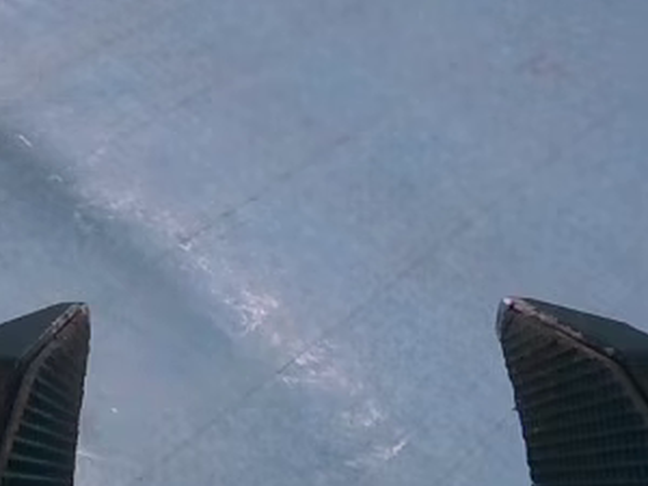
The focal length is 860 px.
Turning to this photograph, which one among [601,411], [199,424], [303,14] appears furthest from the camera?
[303,14]

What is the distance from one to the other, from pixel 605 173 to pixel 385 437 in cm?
10.8

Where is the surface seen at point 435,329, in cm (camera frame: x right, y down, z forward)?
(2.4, 1.9, 19.6)

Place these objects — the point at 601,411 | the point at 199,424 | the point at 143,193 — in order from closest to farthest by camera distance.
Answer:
the point at 601,411 → the point at 199,424 → the point at 143,193

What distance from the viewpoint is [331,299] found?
0.198 m

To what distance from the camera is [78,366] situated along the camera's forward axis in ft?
0.311

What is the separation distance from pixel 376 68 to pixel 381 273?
7.9 cm

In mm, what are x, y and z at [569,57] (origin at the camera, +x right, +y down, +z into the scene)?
(74, -57, 273)

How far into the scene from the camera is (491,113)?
0.825 ft

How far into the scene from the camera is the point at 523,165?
23.9 centimetres

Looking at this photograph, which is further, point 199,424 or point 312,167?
point 312,167

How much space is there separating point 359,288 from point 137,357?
0.055m

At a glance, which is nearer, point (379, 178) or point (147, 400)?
point (147, 400)

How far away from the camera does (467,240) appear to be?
218mm

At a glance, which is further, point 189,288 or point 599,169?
point 599,169

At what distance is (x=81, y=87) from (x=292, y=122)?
6.1cm

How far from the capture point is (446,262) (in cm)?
21.2

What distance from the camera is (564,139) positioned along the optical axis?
248mm

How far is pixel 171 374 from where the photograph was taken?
0.579 ft

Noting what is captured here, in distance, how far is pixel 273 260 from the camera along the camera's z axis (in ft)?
0.669

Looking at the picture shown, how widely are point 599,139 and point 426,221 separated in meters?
0.064

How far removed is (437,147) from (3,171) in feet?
0.382

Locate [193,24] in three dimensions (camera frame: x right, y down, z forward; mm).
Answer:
(-41, -68, 260)
